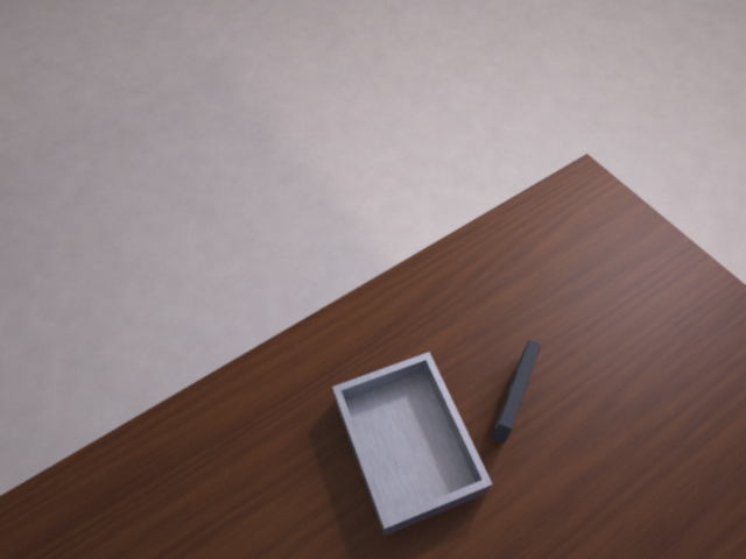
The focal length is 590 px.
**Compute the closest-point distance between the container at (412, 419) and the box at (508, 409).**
2.6 centimetres

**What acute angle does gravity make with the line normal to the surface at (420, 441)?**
0°

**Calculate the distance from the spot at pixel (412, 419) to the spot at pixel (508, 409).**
9.1 centimetres

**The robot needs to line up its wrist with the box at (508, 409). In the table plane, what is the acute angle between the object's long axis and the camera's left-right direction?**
65°

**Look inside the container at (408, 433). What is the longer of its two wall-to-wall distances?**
11.8 centimetres

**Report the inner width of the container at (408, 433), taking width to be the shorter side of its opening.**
8.4 centimetres

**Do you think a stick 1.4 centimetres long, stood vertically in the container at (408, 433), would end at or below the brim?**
yes

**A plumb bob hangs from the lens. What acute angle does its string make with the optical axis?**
32°

